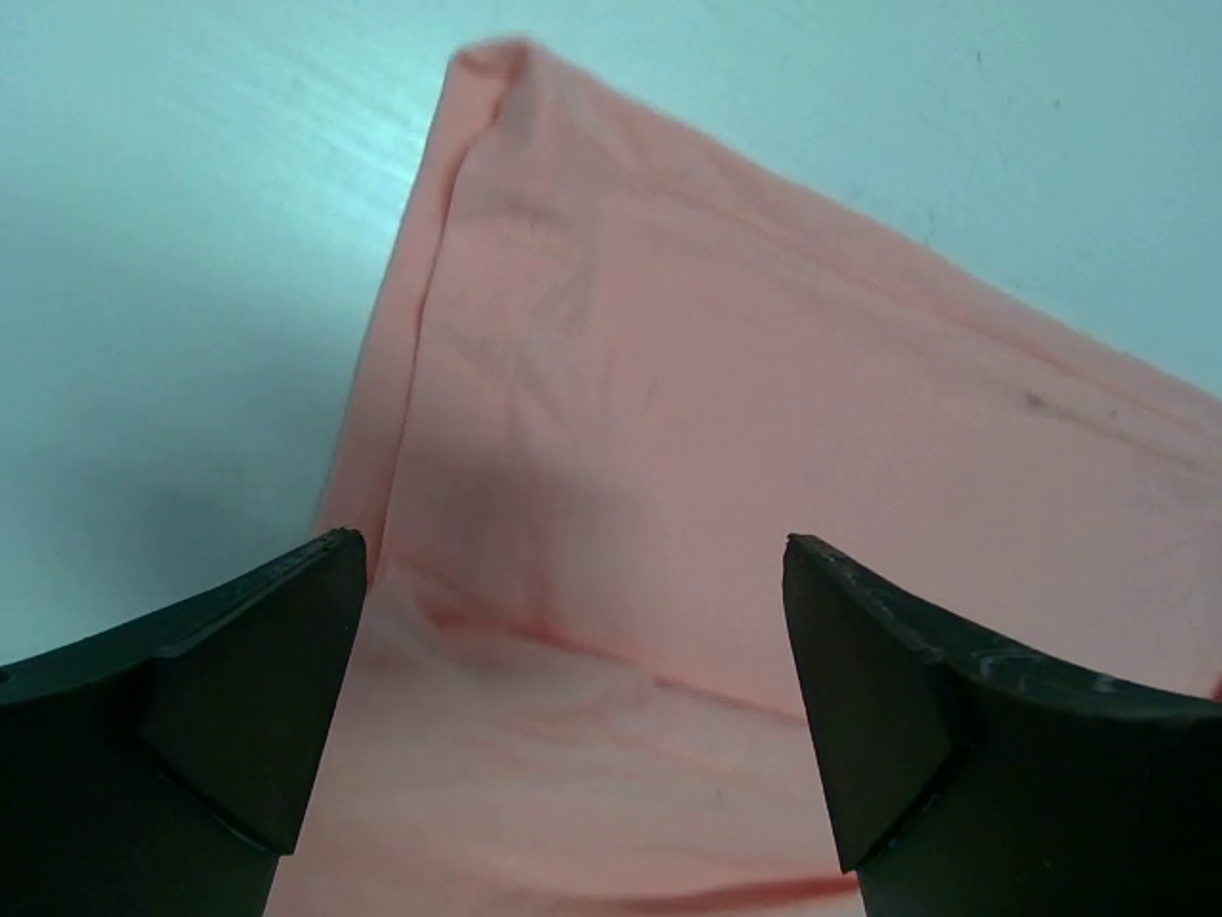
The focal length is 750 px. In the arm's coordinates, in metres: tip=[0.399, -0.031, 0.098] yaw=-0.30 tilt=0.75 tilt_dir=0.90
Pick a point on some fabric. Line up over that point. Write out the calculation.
Fabric: pixel (646, 362)
Where the gripper would land: (492, 467)
Error right in the image ≈ 0.049 m
Error up in the image ≈ 0.031 m
Image right, in the arm's axes = (cos(yaw), sin(yaw)) = (cos(-0.30), sin(-0.30)) = (0.955, -0.296)
Image up, in the arm's axes = (-sin(yaw), cos(yaw)) = (0.296, 0.955)
Move = error right * image right + error up * image up = 0.049 * (0.955, -0.296) + 0.031 * (0.296, 0.955) = (0.056, 0.015) m
Goal = tip + move = (0.399, -0.031) + (0.056, 0.015) = (0.455, -0.016) m
Distance to move = sqrt(0.056^2 + 0.015^2) = 0.058 m
Lined up to begin with (within 0.02 m)? 0.058 >= 0.02, so no
